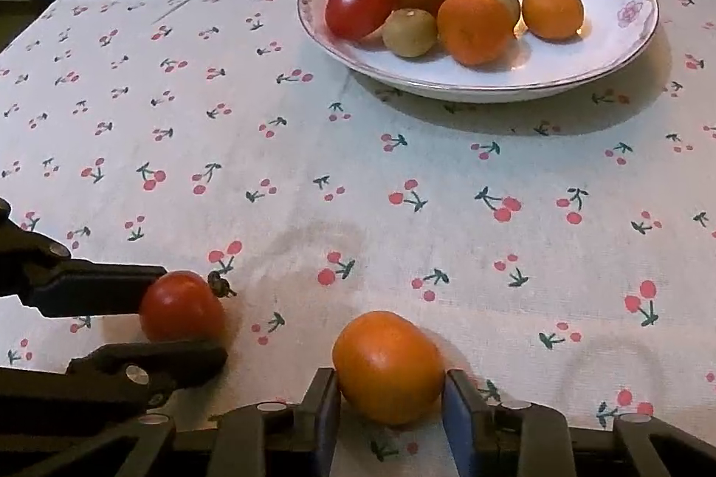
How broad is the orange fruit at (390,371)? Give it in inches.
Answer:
1.2
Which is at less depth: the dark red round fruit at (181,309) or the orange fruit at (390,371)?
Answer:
orange fruit
